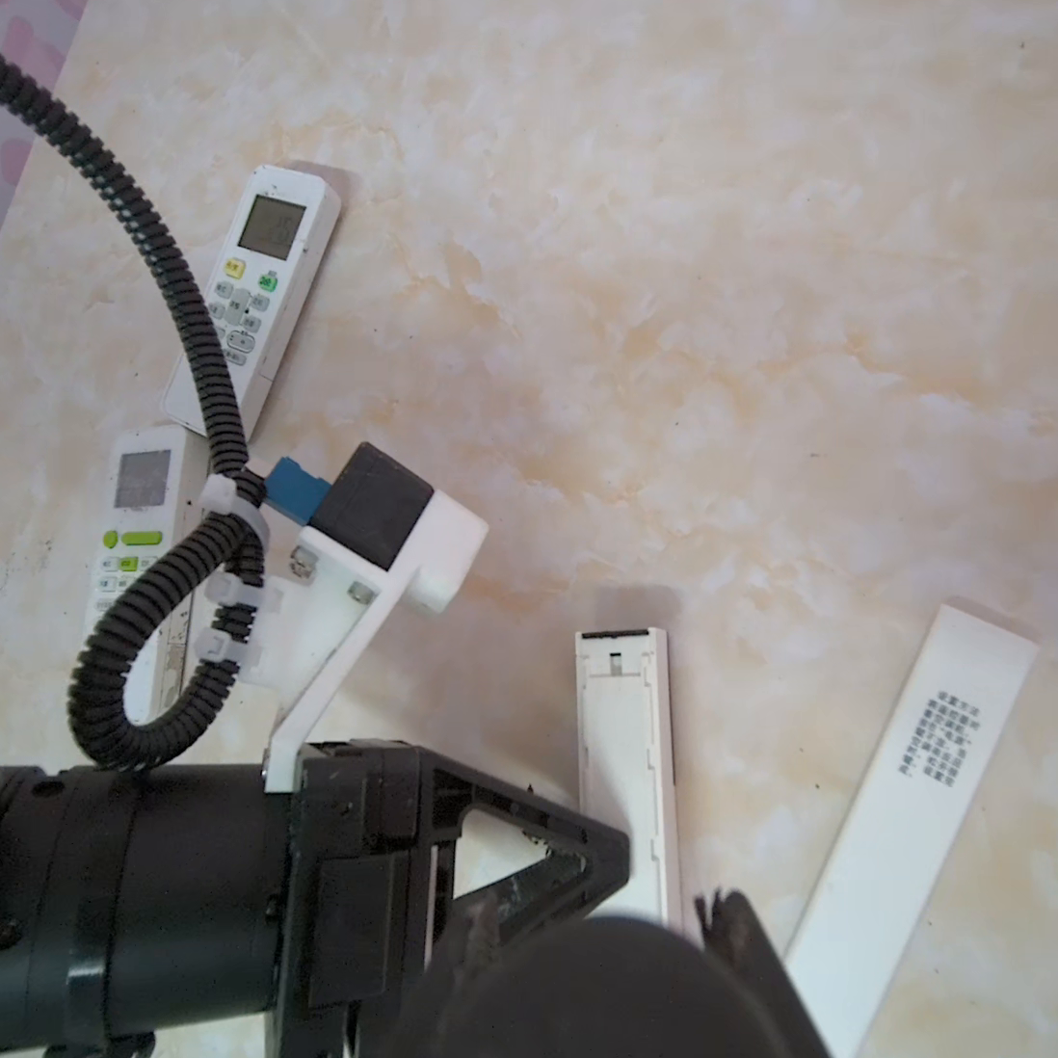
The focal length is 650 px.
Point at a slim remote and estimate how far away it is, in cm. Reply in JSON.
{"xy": [626, 748], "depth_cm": 21.5}
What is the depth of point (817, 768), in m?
0.215
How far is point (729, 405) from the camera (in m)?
0.244
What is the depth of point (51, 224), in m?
0.417
